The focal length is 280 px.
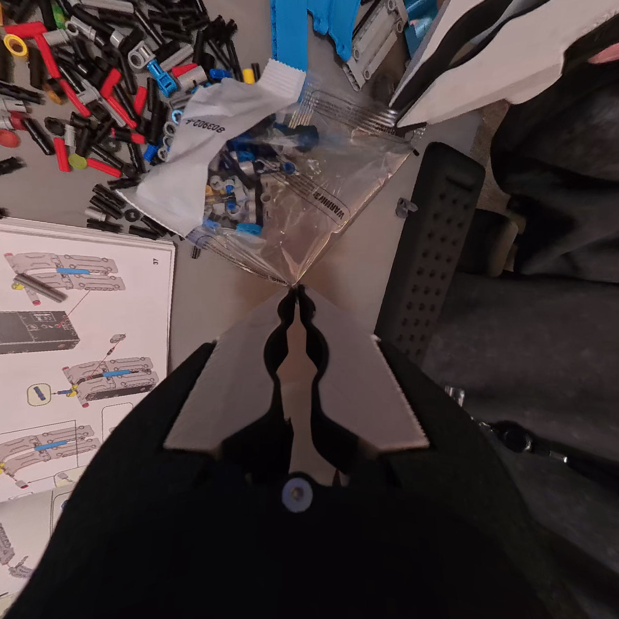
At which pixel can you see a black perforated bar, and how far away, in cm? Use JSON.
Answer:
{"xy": [432, 252], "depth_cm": 33.5}

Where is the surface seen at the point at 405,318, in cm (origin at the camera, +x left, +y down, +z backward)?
(-11.8, 1.1, -34.7)

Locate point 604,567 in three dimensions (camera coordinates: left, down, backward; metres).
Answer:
(-0.303, 0.266, -0.292)

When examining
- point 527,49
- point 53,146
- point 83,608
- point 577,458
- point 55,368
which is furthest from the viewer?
point 577,458

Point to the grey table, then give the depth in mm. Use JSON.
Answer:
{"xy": [203, 306], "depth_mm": 219}

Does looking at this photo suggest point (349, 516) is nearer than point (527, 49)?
Yes

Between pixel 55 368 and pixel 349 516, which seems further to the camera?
pixel 55 368

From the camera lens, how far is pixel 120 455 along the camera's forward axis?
0.196 ft

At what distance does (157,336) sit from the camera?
0.20 m

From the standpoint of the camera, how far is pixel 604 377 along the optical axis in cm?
30.1

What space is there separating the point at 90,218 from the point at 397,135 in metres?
0.18

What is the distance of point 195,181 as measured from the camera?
13.5 cm

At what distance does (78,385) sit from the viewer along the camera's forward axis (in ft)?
0.58

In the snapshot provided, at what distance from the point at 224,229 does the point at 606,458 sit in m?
0.44

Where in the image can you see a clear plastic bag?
(346, 170)

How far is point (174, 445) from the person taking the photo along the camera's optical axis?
0.204 feet

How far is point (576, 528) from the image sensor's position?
1.024 ft

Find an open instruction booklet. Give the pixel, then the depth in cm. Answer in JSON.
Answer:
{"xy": [59, 342], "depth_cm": 16.9}

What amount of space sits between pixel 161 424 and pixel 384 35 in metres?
0.32

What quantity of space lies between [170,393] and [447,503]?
0.07 metres

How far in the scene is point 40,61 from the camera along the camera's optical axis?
13.4cm
